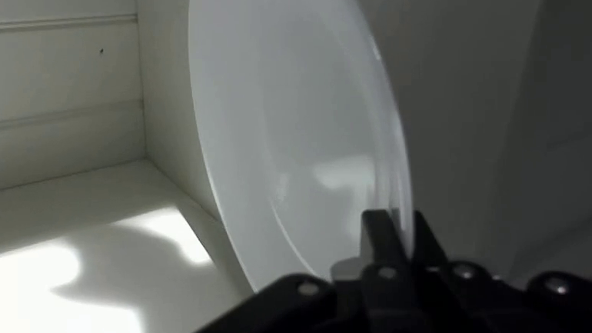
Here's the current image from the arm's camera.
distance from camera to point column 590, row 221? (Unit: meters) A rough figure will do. 0.31 meters
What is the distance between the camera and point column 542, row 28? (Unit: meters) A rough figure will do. 0.17 meters
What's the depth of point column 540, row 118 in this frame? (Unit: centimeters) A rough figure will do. 19 centimeters
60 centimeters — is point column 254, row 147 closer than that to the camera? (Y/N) Y
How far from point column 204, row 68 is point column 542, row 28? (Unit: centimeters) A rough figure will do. 14 centimeters
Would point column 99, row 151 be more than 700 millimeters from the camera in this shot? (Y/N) N
